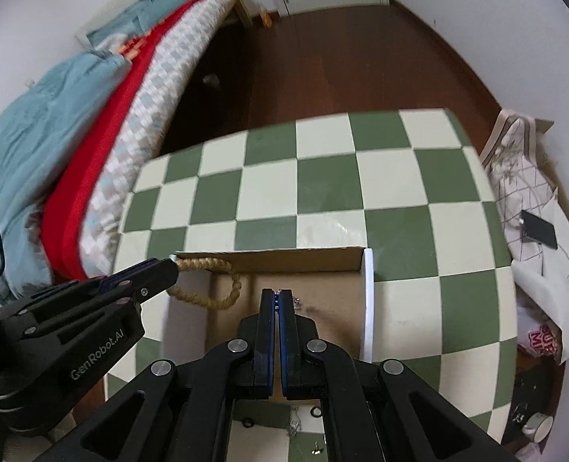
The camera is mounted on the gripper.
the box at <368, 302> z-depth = 16.2cm
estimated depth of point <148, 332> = 28.0cm
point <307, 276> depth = 25.2cm
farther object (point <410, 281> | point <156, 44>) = Point <156, 44>
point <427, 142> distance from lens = 26.9cm
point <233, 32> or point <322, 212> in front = Point <322, 212>
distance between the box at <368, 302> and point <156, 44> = 108.7cm
